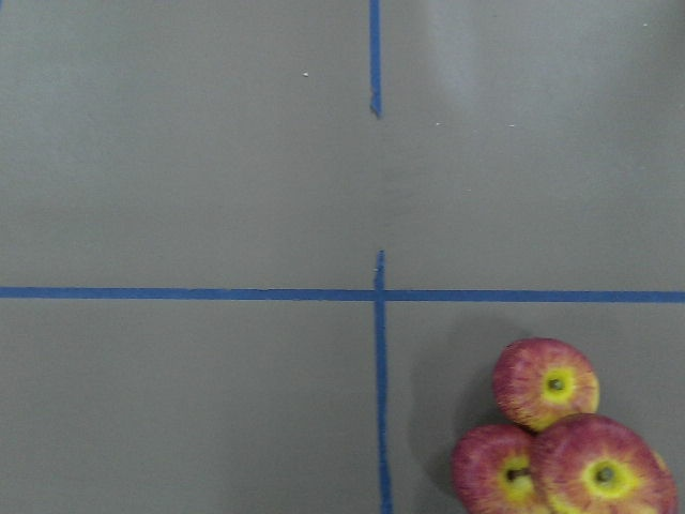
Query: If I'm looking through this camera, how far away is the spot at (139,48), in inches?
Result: 20 inches.
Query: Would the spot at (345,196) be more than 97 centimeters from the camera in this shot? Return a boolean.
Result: False
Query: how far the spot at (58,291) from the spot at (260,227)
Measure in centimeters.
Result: 20 centimeters.
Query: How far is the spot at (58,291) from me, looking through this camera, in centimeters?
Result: 47 centimeters.
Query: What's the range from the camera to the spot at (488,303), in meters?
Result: 0.44 meters.
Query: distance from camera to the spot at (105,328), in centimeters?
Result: 45 centimeters.
